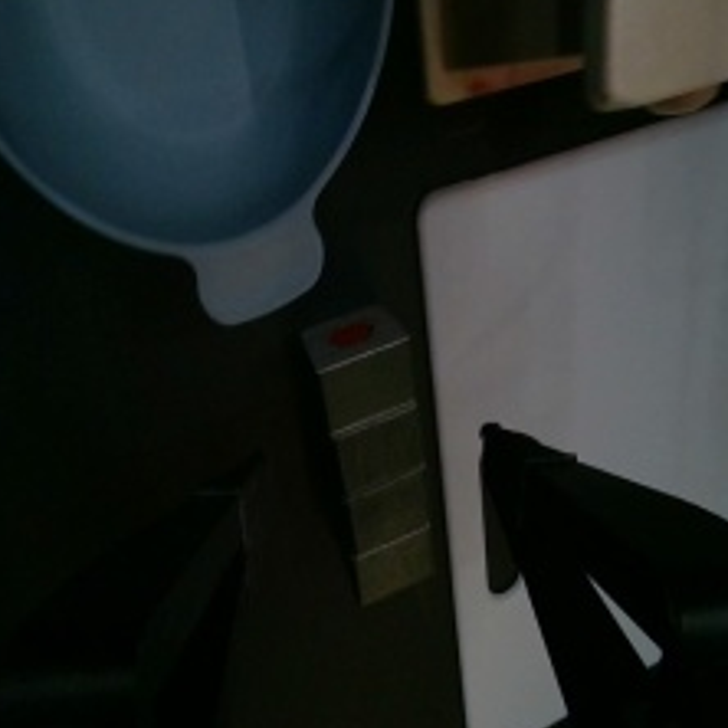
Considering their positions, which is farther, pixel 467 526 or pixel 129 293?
pixel 467 526

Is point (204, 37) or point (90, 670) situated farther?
point (204, 37)

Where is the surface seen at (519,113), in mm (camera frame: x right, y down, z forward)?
(59, -71, 195)

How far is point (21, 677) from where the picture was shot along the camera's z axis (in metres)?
0.069

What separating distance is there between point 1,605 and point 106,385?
0.271ft

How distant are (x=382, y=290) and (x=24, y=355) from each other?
12.8 centimetres

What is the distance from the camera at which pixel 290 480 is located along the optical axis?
0.213 meters

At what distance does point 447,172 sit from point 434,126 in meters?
0.014

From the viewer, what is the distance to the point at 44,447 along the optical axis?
0.188 meters

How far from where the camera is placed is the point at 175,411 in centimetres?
19.5

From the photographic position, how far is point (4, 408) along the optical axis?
0.181 metres

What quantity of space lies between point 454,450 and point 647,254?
106mm

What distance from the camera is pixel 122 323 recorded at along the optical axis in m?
0.182

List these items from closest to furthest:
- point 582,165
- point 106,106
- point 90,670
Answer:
point 90,670 → point 106,106 → point 582,165

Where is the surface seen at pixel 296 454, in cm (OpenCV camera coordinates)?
(-2.7, 2.8, 21.0)

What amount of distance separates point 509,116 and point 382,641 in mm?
186

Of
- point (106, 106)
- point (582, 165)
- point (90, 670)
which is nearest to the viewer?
point (90, 670)

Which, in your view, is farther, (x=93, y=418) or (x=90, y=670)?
(x=93, y=418)

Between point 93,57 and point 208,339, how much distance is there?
75 mm

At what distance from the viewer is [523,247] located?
20.9 centimetres

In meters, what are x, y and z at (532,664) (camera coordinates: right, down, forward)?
(0.093, 0.124, 0.277)

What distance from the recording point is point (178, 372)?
0.626 ft

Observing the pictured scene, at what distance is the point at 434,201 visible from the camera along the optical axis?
0.195 metres
